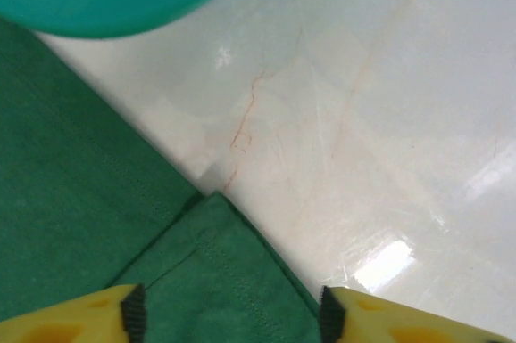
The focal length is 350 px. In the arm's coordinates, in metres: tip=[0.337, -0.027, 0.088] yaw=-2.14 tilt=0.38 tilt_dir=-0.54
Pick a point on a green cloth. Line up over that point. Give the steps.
Green cloth: at (66, 209)
Where the gripper would land: (234, 237)
Offset right in the picture ≈ -0.080 m
Offset up in the picture ≈ 0.013 m
Picture right, in the arm's axes = (cos(yaw), sin(yaw)) = (cos(-2.14), sin(-2.14)) = (-0.539, -0.842)
Picture up, in the arm's axes = (-sin(yaw), cos(yaw)) = (0.842, -0.539)
Move = offset right * picture right + offset up * picture up = -0.080 * (-0.539, -0.842) + 0.013 * (0.842, -0.539) = (0.054, 0.060) m
Goal = tip + move = (0.337, -0.027) + (0.054, 0.060) = (0.391, 0.033) m
Length of the move = sqrt(0.054^2 + 0.060^2) = 0.081 m
Lined up to begin with (within 0.02 m)? 0.081 >= 0.02, so no
